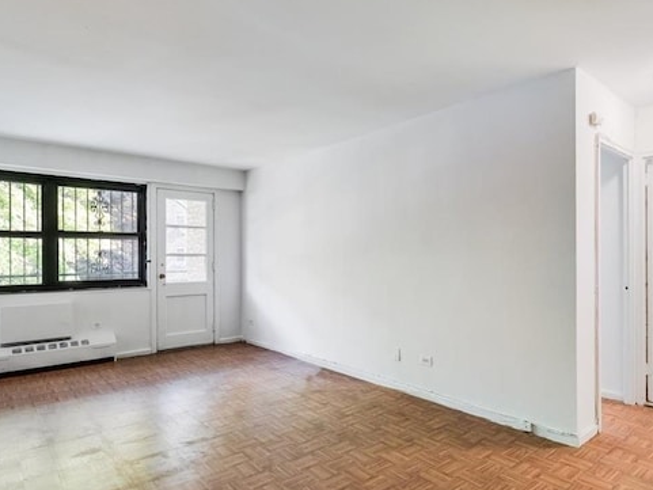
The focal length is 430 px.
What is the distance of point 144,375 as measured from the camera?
468 cm

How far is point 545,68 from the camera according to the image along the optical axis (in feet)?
9.28

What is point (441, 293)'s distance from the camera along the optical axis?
11.8 feet

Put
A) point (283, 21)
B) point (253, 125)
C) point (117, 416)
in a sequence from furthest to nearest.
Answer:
point (253, 125), point (117, 416), point (283, 21)

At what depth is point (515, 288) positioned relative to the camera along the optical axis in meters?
3.10

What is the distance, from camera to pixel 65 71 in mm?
2942

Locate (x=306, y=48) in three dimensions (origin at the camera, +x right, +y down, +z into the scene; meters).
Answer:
(-0.12, -1.16, 2.58)

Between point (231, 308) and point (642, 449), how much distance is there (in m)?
5.07

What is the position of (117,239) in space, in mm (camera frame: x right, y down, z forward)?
(-2633, -67, 5574)

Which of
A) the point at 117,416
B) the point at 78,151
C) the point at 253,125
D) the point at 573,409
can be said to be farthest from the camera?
the point at 78,151

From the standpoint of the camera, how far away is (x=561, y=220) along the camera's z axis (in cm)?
286

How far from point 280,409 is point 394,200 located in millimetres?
2101

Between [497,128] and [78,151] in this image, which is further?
[78,151]

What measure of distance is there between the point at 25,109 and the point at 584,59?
13.9 feet

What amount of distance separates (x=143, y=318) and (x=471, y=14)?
509cm

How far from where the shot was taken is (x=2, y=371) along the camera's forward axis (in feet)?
15.0

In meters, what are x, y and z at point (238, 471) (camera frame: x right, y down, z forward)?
(-0.52, 1.33, 2.56)

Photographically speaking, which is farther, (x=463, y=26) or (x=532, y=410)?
(x=532, y=410)

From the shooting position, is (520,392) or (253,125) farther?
(253,125)

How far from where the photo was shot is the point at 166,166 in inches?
225

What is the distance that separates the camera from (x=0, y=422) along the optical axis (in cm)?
337

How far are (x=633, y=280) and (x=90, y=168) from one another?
5674 mm

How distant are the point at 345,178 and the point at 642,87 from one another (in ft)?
8.69
